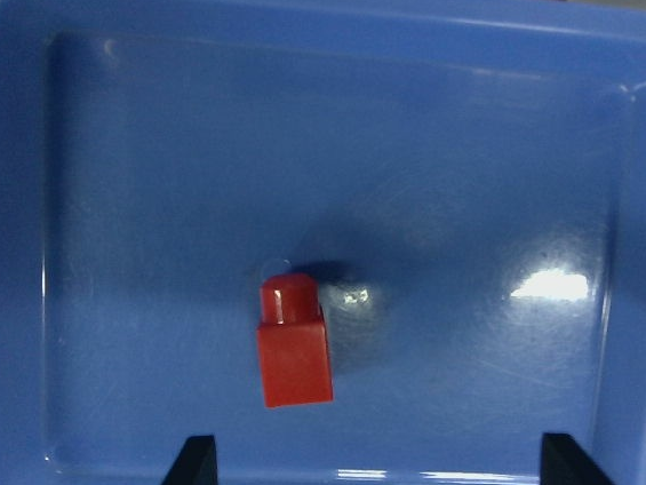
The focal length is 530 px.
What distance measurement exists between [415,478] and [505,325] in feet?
0.310

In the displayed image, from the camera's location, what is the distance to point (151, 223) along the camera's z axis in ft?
0.851

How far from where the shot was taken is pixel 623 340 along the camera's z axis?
26.5 centimetres

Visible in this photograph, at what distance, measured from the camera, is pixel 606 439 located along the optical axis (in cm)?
27.2

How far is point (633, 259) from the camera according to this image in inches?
10.31

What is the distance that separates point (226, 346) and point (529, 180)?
0.571 ft

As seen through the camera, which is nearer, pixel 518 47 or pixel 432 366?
pixel 518 47

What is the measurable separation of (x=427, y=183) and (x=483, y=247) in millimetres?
44

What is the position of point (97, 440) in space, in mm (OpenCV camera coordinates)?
(-114, 100, 270)

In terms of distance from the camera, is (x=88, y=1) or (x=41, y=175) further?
(x=41, y=175)

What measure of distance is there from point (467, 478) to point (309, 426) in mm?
90

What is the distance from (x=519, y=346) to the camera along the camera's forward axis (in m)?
0.272

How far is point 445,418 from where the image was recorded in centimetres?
27.5

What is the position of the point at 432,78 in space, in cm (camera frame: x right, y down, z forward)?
(5.3, -8.0, 25.6)

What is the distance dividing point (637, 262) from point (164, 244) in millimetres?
236

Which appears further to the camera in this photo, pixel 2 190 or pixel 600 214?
pixel 600 214

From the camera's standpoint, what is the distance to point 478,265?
0.875 ft

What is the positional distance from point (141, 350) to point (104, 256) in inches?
1.96

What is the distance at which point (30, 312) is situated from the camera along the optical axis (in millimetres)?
255

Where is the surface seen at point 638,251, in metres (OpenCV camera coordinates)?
(0.159, 0.004, 0.260)

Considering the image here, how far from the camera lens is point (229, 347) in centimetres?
26.8
